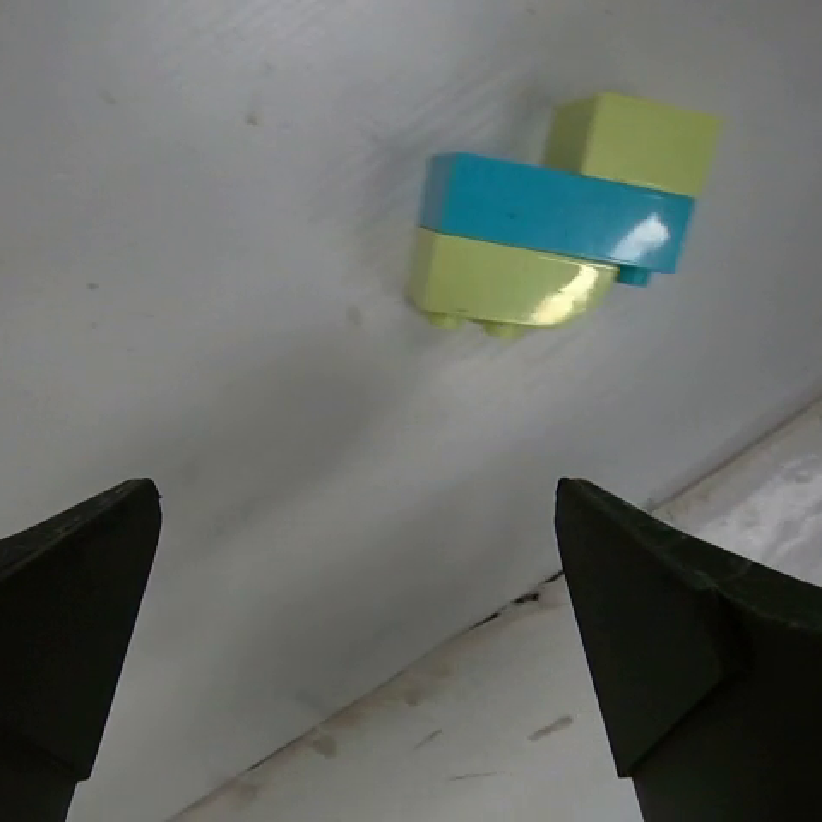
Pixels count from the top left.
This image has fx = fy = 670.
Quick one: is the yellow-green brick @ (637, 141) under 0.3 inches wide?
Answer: No
